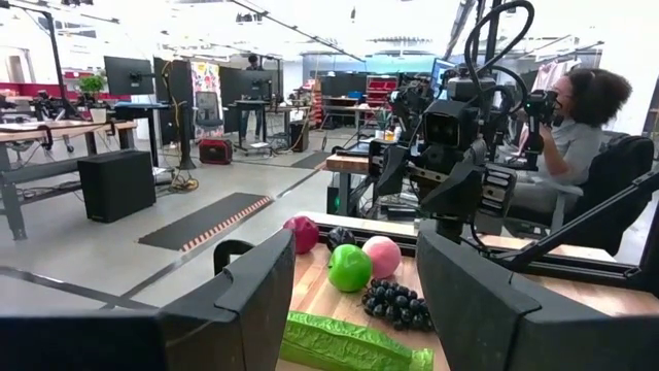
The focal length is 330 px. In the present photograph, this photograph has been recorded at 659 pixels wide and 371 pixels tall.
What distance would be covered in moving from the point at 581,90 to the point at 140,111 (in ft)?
13.42

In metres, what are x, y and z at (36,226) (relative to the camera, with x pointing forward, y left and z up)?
(2.919, 2.613, -0.337)

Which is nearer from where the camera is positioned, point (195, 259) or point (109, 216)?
point (195, 259)

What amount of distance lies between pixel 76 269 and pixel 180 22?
14.406 feet

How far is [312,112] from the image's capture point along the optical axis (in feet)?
19.37

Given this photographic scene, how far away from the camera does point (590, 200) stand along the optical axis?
1.65 meters

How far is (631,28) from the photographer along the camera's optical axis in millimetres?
4031

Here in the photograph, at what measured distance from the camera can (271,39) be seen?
556.7 cm

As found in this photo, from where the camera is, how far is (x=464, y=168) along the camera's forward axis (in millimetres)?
399

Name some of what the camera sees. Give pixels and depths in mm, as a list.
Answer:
- green apple [350, 267]: 569 mm
- person [577, 130]: 1542 mm

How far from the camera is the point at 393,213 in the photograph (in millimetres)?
2722

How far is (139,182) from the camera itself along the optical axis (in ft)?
10.81

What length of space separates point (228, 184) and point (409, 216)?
2501mm

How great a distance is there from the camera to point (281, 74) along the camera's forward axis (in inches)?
224.75

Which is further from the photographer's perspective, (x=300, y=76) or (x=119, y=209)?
(x=300, y=76)

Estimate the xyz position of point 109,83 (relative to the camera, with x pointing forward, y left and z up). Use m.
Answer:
(3.593, 2.416, 1.133)

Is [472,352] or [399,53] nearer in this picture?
[472,352]

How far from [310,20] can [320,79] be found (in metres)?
0.94
